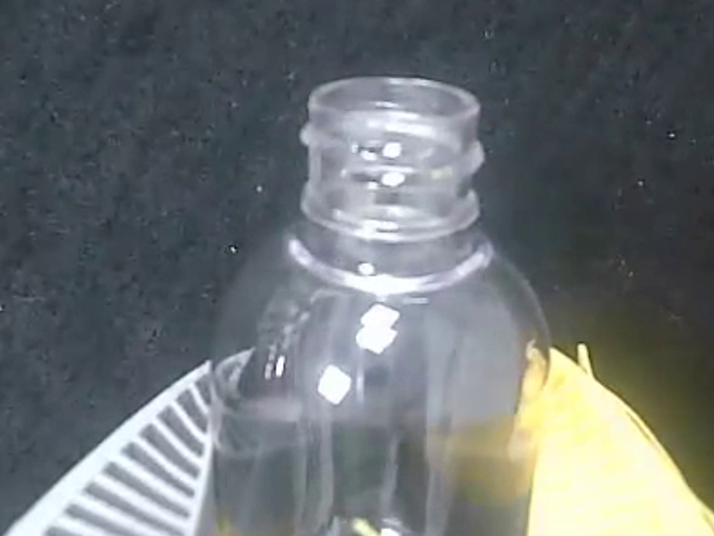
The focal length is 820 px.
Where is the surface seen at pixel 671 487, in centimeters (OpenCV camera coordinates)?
(3.7, 2.6, 9.8)

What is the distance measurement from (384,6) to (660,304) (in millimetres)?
83

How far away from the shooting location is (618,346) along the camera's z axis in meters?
0.168

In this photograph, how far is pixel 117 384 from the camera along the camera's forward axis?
0.166 meters

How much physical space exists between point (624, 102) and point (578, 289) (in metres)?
0.040

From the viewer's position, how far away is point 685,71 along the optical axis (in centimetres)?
17.0

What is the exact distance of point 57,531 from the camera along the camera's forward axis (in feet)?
0.299

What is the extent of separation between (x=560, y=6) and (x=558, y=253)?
5.1 cm

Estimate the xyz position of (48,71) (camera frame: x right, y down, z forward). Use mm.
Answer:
(-62, -39, 168)

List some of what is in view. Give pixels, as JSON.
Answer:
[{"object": "clear open-necked bottle", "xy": [389, 306]}]

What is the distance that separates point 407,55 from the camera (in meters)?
0.168

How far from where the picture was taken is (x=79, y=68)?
0.550 feet

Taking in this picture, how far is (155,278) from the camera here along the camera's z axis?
0.166 metres

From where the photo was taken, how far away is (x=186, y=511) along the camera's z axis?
0.318 ft

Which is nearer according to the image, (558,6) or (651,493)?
(651,493)

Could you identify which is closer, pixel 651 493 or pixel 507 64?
pixel 651 493
